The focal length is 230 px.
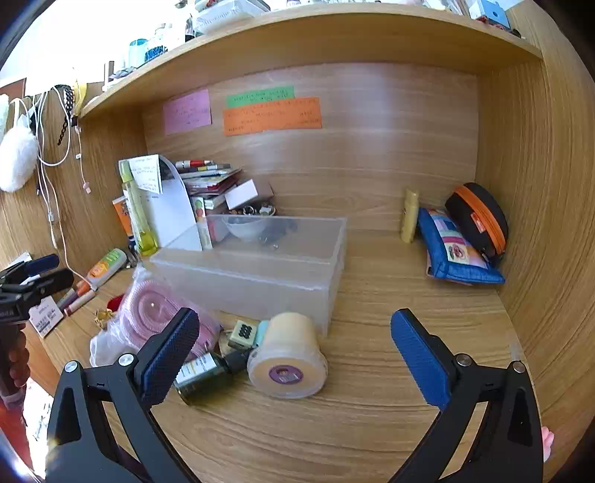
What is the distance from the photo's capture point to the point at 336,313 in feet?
0.93

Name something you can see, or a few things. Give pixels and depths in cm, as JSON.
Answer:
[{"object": "plastic bag", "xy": [156, 312], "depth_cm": 19.0}, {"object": "small dark bottle", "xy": [204, 371], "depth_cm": 17.4}, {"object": "blue pouch", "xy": [453, 253], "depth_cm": 26.5}, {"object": "box", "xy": [260, 268], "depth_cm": 38.5}, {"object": "cream tape roll", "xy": [286, 356], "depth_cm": 16.3}]

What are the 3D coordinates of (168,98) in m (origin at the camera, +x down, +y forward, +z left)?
(-0.365, 0.415, 0.309)

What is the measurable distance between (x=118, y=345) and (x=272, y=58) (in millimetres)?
463

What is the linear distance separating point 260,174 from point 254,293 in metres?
0.31

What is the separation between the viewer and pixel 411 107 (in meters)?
0.33

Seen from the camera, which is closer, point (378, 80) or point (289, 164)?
point (378, 80)

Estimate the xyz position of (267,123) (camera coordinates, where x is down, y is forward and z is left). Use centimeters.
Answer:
(-24.8, 41.5, 5.2)

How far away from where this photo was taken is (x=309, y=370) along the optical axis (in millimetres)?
167

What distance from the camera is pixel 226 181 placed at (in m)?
0.44

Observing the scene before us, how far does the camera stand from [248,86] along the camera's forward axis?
377mm

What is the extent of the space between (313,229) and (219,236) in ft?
0.65

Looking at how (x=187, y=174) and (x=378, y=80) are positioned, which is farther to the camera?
(x=187, y=174)

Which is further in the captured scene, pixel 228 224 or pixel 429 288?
pixel 228 224

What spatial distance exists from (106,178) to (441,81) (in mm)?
741

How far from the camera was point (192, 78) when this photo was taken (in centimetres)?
32.6

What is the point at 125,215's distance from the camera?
446 millimetres

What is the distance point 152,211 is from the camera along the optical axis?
0.45 m
